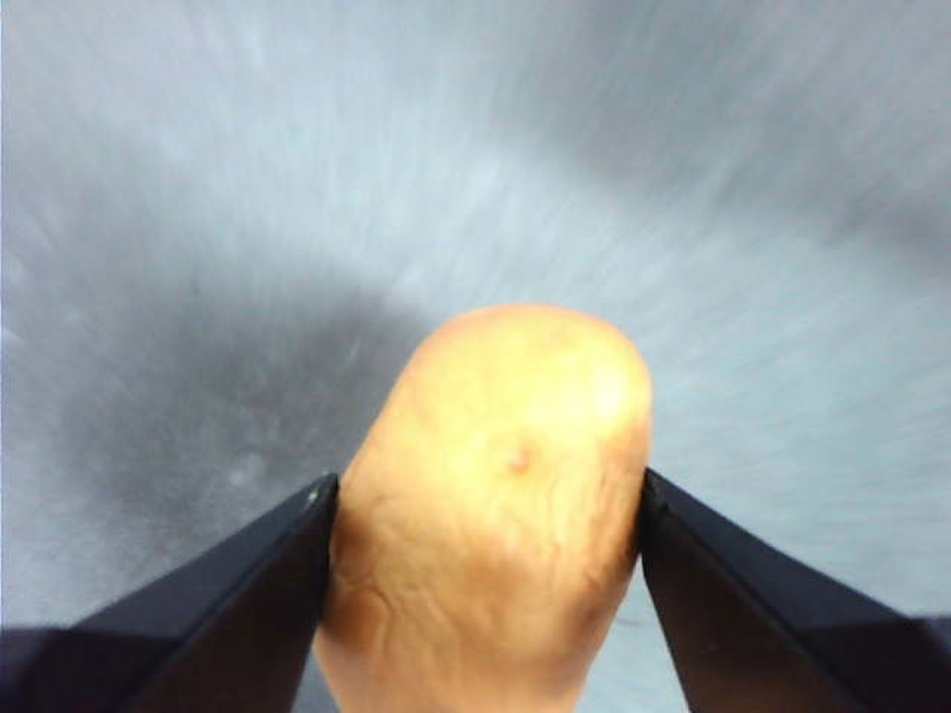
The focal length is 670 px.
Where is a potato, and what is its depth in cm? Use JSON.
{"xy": [483, 545], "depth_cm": 10.2}
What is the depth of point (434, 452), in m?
0.111
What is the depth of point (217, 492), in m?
0.291
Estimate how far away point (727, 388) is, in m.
0.290
